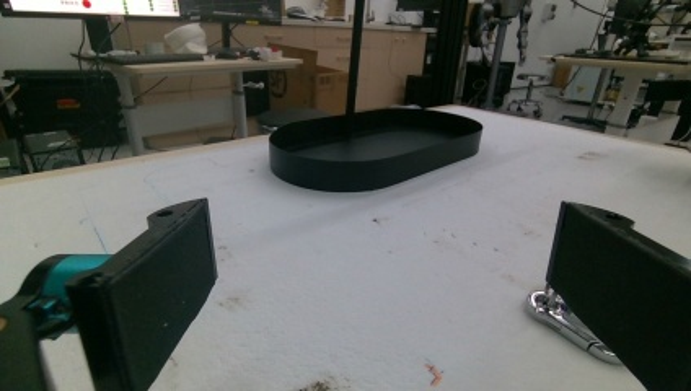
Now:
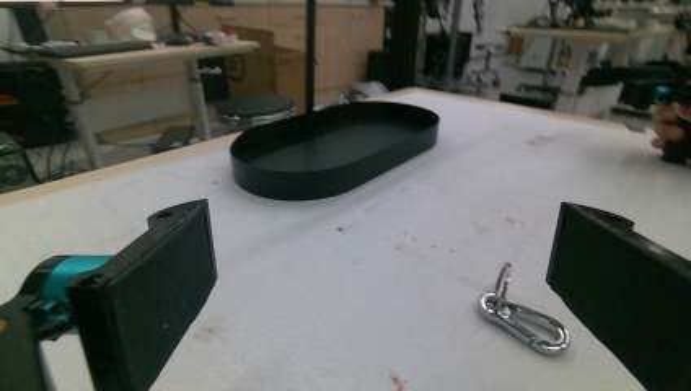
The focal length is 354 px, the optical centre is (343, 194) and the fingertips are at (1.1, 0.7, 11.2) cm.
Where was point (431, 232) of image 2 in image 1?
[472, 230]
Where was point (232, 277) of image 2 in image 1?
[261, 255]
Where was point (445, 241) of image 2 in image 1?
[488, 240]
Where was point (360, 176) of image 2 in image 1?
[399, 174]
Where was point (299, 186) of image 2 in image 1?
[335, 177]
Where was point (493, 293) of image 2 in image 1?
[542, 292]
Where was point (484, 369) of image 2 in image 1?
[534, 368]
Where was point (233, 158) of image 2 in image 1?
[272, 148]
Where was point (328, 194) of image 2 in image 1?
[364, 188]
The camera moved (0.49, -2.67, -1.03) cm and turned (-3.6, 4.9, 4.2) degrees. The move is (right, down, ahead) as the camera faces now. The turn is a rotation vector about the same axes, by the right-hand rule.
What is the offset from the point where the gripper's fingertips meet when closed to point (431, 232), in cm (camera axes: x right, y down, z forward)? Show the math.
Same point in image 1: (472, 230)
Lens distortion: small
With the camera's turn undone = (472, 230) rotated by (3.6, -4.9, -4.2) degrees = (440, 199)
Disparity in y = 199 - 232 = -33 px
Pixels from centre = 199 - 194 = 5 px
Depth = (focal length × move down - pixels from centre × move ahead) / disparity = (354 × (-2.67) - 5 × (-1.03)) / (-33) = (-945.18 - (-5.15)) / (-33) = -940.03 / (-33) = 28.5 cm
Right of the camera = (x - centre x) × depth / focal length = (431 - 343) × 28.5 / 354 = 7.1 cm
Down from the camera = (y - centre y) × depth / focal length = (232 - 194) × 28.5 / 354 = 3.1 cm
From the fingertips = (right, down, depth) - fingertips = (7.1, 3.1, 28.5) - (1.1, 0.7, 11.2) = (6.0, 2.4, 17.3) cm
Would the fingertips close on that exact spot? no
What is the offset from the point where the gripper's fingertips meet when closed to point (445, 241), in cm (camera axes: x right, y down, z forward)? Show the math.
Same point in image 1: (488, 240)
Lens distortion: small
With the camera's turn undone = (488, 240) rotated by (3.6, -4.9, -4.2) degrees = (455, 207)
Disparity in y = 207 - 241 = -34 px
Pixels from centre = 207 - 194 = 13 px
Depth = (focal length × move down - pixels from centre × move ahead) / disparity = (354 × (-2.67) - 13 × (-1.03)) / (-34) = (-945.18 - (-13.39)) / (-34) = -931.79 / (-34) = 27.4 cm
Right of the camera = (x - centre x) × depth / focal length = (445 - 343) × 27.4 / 354 = 7.9 cm
Down from the camera = (y - centre y) × depth / focal length = (241 - 194) × 27.4 / 354 = 3.6 cm
From the fingertips = (right, down, depth) - fingertips = (7.9, 3.6, 27.4) - (1.1, 0.7, 11.2) = (6.8, 2.9, 16.2) cm
Would the fingertips close on that exact spot? no
